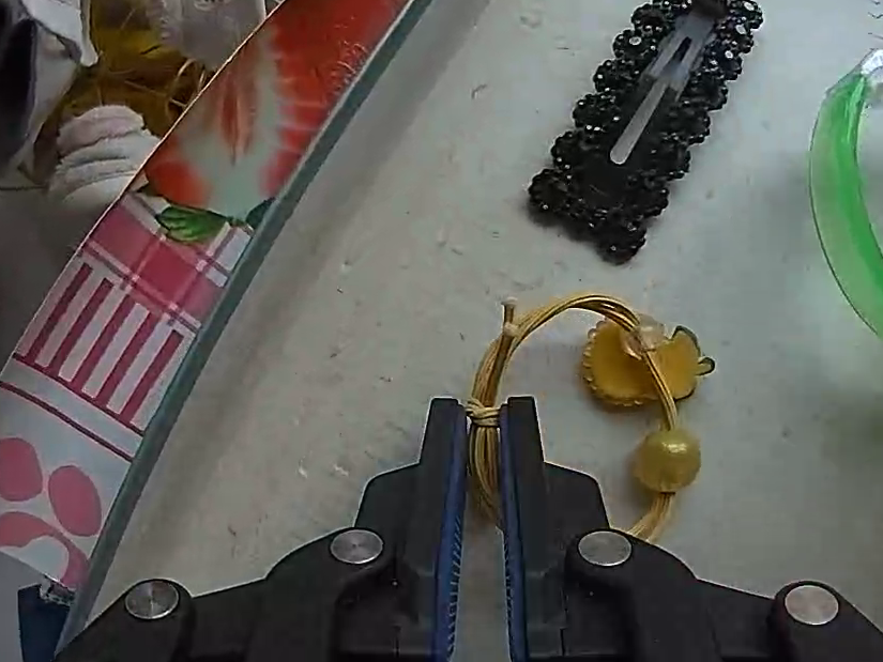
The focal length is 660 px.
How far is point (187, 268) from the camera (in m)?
0.136
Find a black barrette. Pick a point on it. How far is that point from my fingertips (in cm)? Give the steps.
Where the fingertips would meet: pixel (484, 420), depth ≈ 13.1 cm
Black barrette: pixel (641, 118), depth ≈ 14.8 cm
Forward = object depth - fingertip depth = 14.8 - 13.1 = 1.7 cm
Right of the fingertips ≈ 3.6 cm
Down from the fingertips ≈ -6.5 cm
Straight-line distance = √(forward² + right² + down²) = √(1.7² + 3.6² + (-6.5)²) = 7.6 cm
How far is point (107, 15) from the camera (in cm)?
62.8
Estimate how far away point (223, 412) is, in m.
0.126
